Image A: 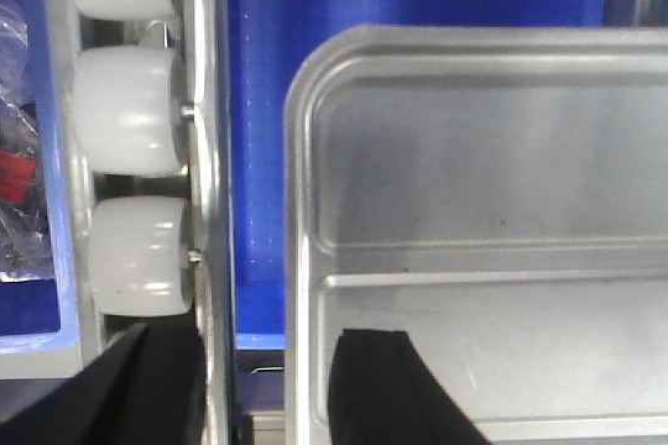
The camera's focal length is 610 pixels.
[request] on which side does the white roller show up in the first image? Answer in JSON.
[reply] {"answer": "left"}
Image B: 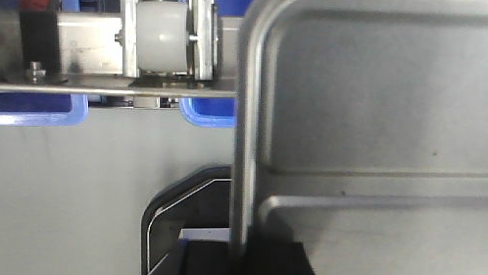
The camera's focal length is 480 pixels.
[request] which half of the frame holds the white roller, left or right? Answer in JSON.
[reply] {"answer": "left"}
